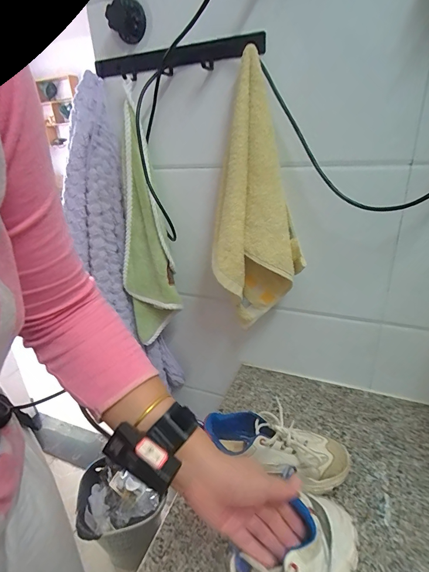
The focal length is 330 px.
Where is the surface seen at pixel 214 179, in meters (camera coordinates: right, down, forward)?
(0.001, -0.231, 0.710)

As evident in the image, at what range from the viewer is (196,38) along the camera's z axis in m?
0.65

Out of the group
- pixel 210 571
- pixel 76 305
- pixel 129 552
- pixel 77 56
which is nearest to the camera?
pixel 76 305

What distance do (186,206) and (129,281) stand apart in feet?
0.78

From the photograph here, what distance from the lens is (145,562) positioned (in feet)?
1.48

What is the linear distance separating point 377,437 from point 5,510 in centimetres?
59.6

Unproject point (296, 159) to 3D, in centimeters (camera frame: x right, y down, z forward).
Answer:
(14.5, -22.3, 57.7)

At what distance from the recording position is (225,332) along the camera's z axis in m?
0.83

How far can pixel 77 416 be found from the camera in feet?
5.63

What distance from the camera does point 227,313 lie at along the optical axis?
804mm

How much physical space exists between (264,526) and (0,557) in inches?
11.80

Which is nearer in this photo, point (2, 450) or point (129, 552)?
point (2, 450)

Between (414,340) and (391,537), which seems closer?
(391,537)

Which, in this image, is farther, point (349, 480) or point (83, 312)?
point (349, 480)

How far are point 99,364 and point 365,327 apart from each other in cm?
55.3

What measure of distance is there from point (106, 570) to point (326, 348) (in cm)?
104.4

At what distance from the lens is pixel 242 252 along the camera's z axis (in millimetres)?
584

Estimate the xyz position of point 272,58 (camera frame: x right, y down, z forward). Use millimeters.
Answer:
(169, -659, 953)

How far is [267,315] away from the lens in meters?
0.75

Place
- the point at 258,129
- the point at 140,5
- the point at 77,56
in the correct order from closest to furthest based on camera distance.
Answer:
1. the point at 258,129
2. the point at 140,5
3. the point at 77,56

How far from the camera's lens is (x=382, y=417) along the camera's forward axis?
2.171ft

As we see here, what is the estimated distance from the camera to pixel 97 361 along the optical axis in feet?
1.11

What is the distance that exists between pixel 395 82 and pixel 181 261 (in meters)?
0.61
